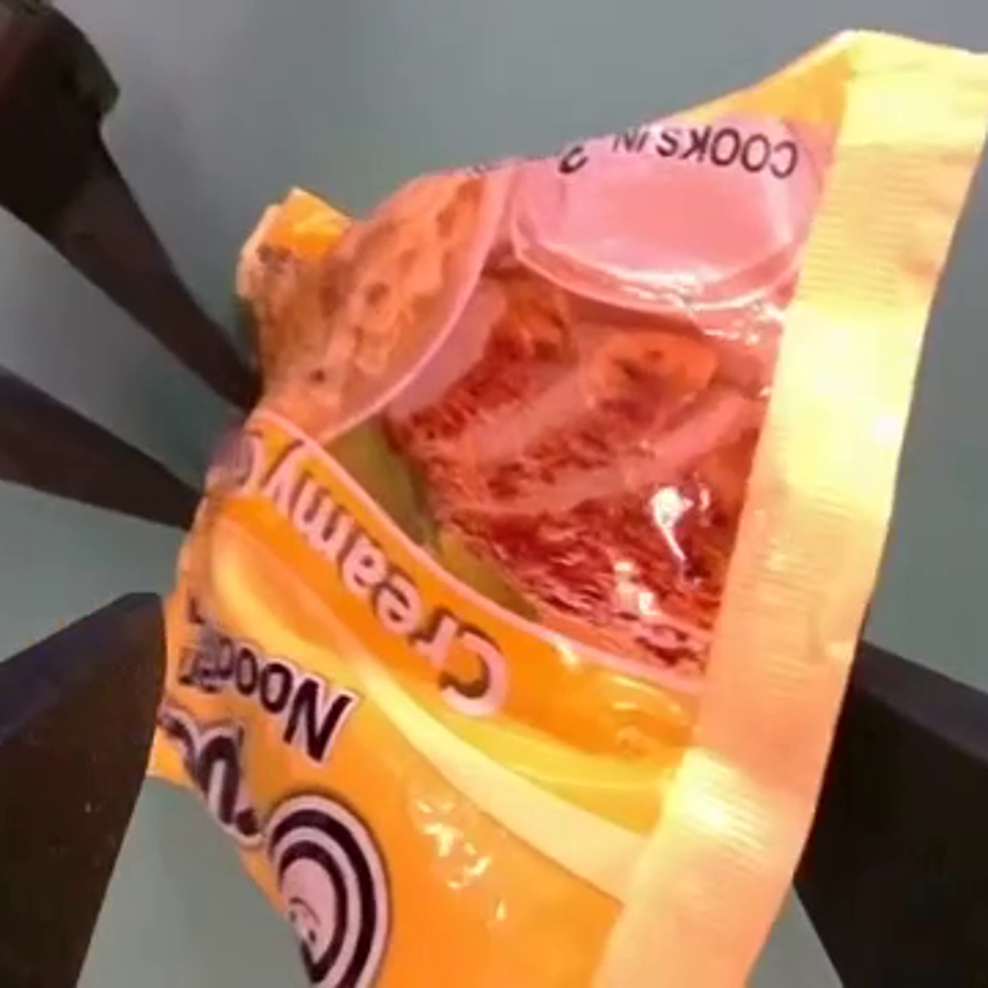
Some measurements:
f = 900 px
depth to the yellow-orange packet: 91 millimetres.
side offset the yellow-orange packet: 6 millimetres right.
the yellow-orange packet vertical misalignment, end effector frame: 18 millimetres up.
